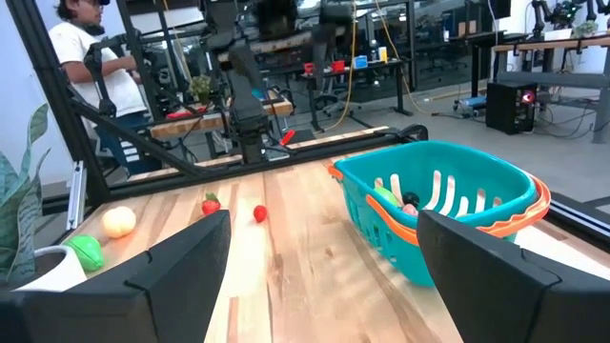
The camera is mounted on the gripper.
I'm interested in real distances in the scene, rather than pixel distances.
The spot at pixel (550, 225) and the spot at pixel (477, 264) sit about 403 mm from each other.
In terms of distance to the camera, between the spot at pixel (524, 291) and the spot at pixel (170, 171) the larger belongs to the spot at pixel (170, 171).
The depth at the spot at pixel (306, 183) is 638 mm.
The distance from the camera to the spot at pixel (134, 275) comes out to 62 mm.
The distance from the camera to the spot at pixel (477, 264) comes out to 81 mm.
